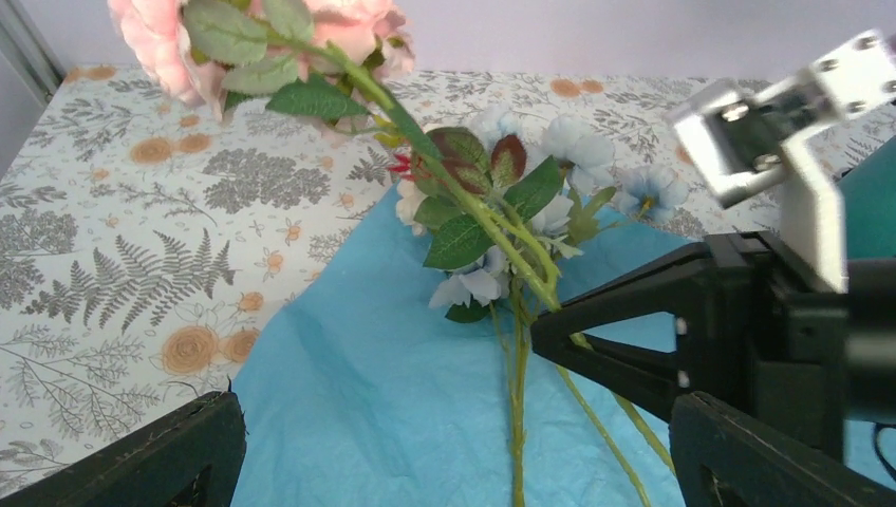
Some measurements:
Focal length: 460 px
Q1. A hand reaching in from which edge of the photo is more likely to knock the pale-blue blossom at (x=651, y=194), right or left? Return JSON.
A1. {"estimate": "right"}

Q2. Which half of the picture (left or right) would you mask so that the pale-blue blossom disappears? Return JSON.
A2. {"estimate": "right"}

